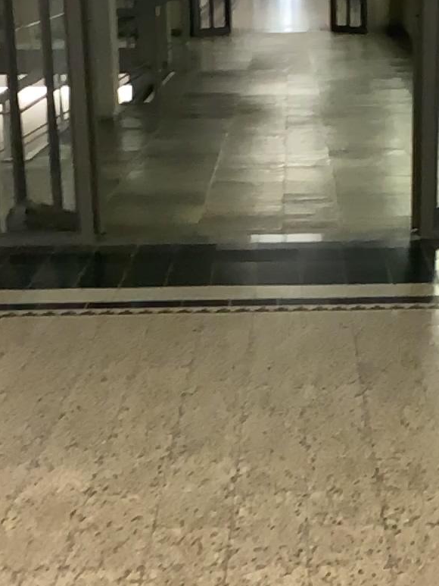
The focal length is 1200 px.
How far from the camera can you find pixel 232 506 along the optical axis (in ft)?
10.7

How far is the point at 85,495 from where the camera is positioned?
11.0 feet

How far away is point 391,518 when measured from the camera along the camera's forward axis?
317 cm

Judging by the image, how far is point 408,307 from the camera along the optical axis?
15.7 feet

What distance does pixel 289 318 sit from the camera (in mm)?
4713

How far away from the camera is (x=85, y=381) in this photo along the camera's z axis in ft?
13.6
